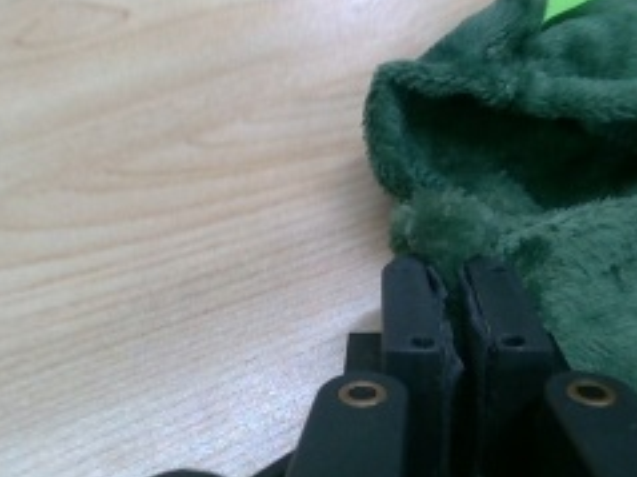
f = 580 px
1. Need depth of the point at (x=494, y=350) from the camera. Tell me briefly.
It's roughly 7.3 cm from the lens.
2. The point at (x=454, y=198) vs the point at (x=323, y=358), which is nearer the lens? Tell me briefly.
It's the point at (x=454, y=198).
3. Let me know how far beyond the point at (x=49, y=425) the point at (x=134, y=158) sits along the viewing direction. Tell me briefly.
My estimate is 3.1 cm.
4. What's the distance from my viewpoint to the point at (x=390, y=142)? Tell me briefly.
The camera is 12.8 cm from the point at (x=390, y=142).
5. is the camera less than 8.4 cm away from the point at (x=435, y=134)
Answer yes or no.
No
